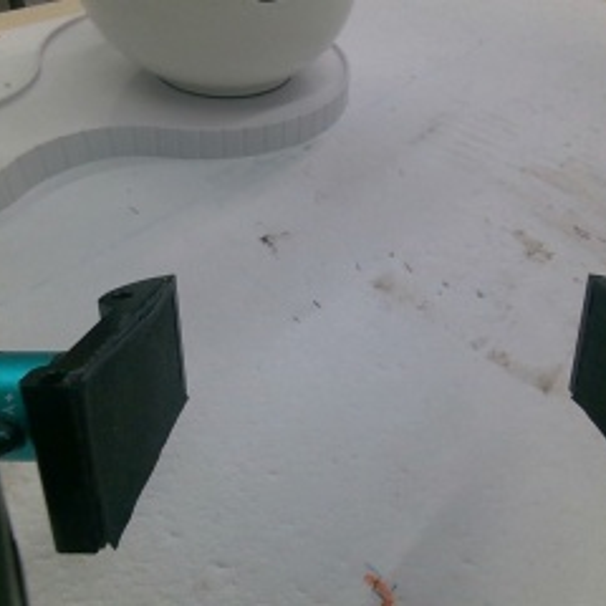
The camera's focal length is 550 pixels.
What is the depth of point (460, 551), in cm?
14.9
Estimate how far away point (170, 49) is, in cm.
24.1
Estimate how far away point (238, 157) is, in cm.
26.9
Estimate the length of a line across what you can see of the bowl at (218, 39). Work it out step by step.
Actual span ≈ 10.2 cm
Edge pixels: (114, 47), (329, 47)
Span in pixels = 329 − 114 = 215 px
